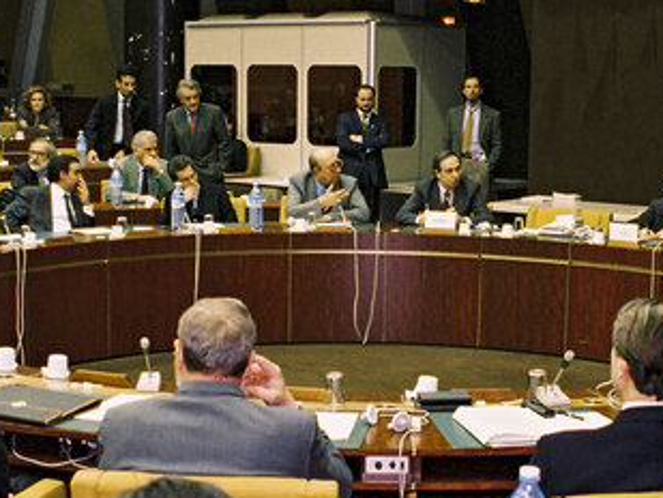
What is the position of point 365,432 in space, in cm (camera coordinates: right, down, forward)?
(10, 56, 379)

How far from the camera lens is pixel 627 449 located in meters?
2.82

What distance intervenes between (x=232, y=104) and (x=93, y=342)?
222 inches

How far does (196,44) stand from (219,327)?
10323 mm

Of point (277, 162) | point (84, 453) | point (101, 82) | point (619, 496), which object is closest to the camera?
point (619, 496)

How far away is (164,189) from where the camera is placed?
8.86m

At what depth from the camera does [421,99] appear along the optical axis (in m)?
12.0

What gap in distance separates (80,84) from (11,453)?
1376cm

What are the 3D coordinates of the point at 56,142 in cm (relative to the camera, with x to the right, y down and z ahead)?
(-284, -110, 1307)

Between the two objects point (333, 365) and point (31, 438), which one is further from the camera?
point (333, 365)

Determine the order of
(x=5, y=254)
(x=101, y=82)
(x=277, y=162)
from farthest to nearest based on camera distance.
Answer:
(x=101, y=82)
(x=277, y=162)
(x=5, y=254)

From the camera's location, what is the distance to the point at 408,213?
830 cm

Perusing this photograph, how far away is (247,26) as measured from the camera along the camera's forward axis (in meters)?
12.5

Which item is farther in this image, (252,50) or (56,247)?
(252,50)

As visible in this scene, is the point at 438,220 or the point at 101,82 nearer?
the point at 438,220

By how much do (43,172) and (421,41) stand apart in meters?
5.05

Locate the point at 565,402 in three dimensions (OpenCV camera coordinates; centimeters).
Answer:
(76, 50, 406)

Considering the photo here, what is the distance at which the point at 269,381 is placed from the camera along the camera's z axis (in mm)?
3567

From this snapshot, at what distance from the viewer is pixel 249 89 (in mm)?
12555

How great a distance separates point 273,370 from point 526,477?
1240 millimetres

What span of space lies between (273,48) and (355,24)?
1.04m

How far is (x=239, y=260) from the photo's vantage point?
25.4 ft

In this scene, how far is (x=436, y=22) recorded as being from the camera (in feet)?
40.1
